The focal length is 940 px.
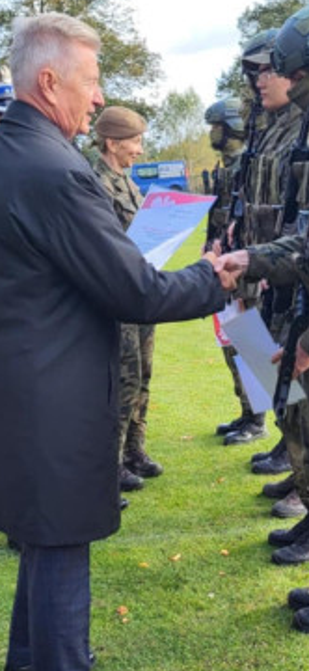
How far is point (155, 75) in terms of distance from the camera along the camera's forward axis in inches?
1618

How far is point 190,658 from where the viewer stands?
4092 mm

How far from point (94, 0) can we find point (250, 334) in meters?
39.1

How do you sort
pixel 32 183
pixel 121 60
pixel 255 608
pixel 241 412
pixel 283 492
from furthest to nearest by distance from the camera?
pixel 121 60 → pixel 241 412 → pixel 283 492 → pixel 255 608 → pixel 32 183

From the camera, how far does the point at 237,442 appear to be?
7.78 meters

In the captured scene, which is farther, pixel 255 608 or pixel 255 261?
pixel 255 608

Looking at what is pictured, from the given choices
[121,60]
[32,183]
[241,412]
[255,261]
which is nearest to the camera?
[32,183]

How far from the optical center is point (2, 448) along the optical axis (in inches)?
128

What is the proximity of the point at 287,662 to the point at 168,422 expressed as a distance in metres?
4.88

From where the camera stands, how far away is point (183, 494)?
656 centimetres

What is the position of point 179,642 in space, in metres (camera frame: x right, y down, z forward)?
(0.11, 1.43, 4.26)

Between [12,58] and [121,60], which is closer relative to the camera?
[12,58]

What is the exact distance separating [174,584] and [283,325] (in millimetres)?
1535

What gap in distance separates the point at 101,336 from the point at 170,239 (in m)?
1.14

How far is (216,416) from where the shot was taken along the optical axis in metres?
8.94

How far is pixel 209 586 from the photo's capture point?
4892 mm

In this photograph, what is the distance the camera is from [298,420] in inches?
191

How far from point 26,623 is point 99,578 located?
131cm

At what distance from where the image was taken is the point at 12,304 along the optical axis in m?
3.17

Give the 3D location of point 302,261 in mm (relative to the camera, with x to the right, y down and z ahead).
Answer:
(614, -301, 3919)

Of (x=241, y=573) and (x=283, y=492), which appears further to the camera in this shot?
(x=283, y=492)

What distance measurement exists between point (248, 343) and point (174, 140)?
48.7 meters

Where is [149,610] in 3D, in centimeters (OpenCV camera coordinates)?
(-3, 139, 464)
